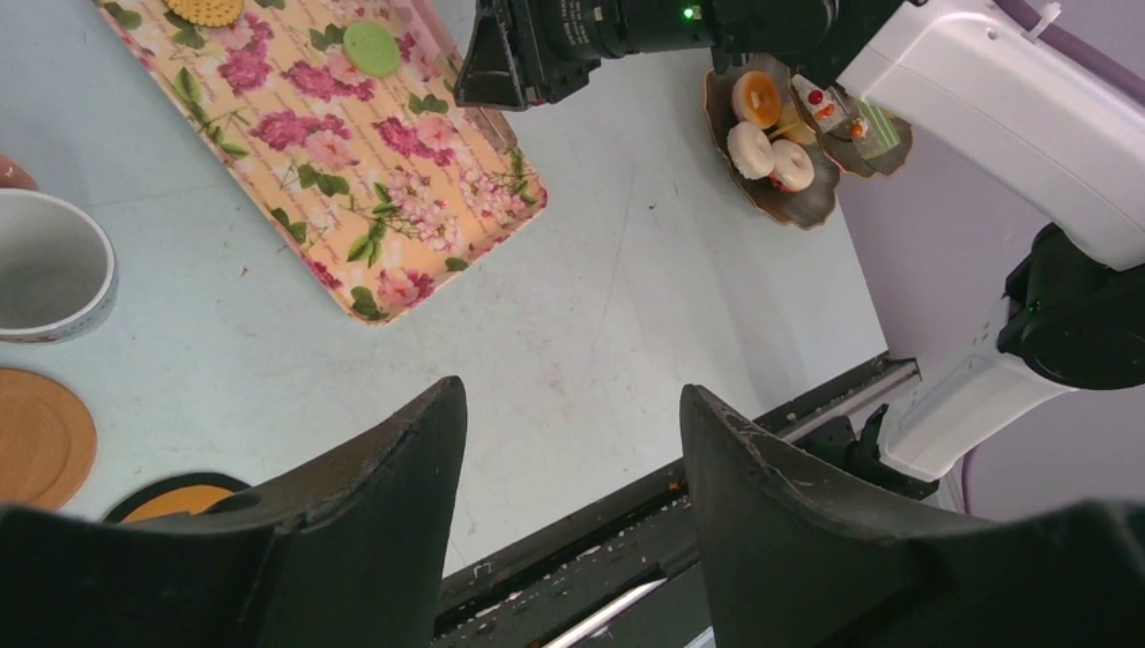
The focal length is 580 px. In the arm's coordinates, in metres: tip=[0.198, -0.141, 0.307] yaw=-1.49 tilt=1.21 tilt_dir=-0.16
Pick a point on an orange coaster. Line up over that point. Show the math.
Orange coaster: at (45, 417)
Where the gripper would land: (335, 445)
Gap right in the image ≈ -0.154 m
Gap up in the image ≈ 0.011 m
Image right, in the arm's axes = (cos(yaw), sin(yaw)) = (cos(-1.49), sin(-1.49)) = (0.081, -0.997)
Image up, in the arm's axes = (-sin(yaw), cos(yaw)) = (0.997, 0.081)
Move = gap right × image right + gap up × image up = -0.154 × (0.081, -0.997) + 0.011 × (0.997, 0.081) = (-0.002, 0.154) m
Target = tip + move = (0.198, -0.141) + (-0.002, 0.154) = (0.196, 0.013) m
Distance to move = √((-0.002)² + 0.154²) = 0.154 m
Lined up before moving (within 0.02 m)? 0.154 ≥ 0.02, so no
